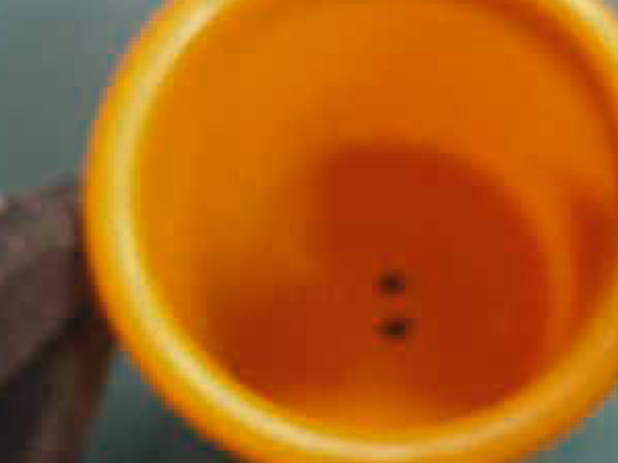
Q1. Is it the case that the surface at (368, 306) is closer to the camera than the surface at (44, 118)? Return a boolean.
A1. true

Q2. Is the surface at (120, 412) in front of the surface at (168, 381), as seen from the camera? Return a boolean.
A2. false

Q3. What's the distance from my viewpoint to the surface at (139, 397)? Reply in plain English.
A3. Somewhere near 184 mm.

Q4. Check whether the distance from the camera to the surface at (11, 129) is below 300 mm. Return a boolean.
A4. true

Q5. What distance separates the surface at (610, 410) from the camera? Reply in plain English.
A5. 183 mm from the camera.

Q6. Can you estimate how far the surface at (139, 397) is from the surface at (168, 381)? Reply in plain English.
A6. ~56 mm

